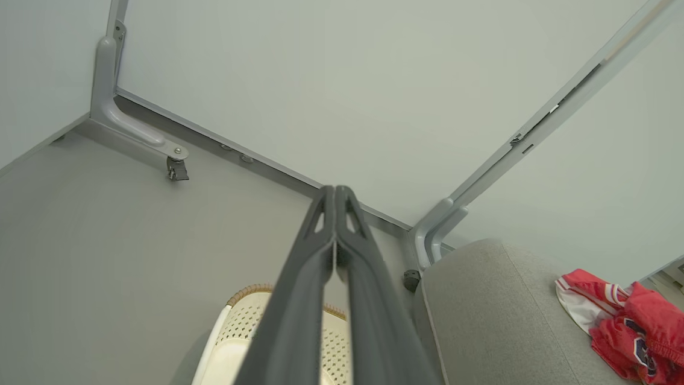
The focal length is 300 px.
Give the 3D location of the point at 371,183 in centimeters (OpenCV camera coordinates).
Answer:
(8.8, -2.6, 87.5)

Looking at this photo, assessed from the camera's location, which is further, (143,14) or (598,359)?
(143,14)

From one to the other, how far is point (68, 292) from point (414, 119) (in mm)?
776

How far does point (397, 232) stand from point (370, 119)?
1.557 feet

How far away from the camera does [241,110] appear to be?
2.353 feet

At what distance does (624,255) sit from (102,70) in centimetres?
167.5

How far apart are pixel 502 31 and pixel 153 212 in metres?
0.846

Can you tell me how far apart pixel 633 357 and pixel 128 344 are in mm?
764

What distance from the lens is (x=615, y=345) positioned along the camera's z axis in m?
0.460

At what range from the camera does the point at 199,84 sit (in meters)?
0.672

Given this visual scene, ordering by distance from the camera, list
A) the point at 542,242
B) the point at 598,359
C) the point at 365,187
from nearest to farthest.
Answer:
the point at 598,359 < the point at 365,187 < the point at 542,242

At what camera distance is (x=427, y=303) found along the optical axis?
0.701 m

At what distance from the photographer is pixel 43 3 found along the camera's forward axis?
0.330 metres

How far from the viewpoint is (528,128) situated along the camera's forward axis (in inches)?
30.84

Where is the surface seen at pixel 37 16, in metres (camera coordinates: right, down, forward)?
(-0.402, -0.232, 0.332)

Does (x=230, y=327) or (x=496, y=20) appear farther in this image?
(x=496, y=20)

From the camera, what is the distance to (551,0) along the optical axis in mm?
596

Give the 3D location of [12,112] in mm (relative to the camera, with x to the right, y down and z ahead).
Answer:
(-476, -114, 370)

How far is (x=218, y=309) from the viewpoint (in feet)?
1.783

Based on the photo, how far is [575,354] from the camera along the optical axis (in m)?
0.469

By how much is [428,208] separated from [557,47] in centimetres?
52.1

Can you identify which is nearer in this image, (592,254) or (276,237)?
(276,237)

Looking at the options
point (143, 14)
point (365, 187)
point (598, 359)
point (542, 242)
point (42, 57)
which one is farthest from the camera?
point (542, 242)
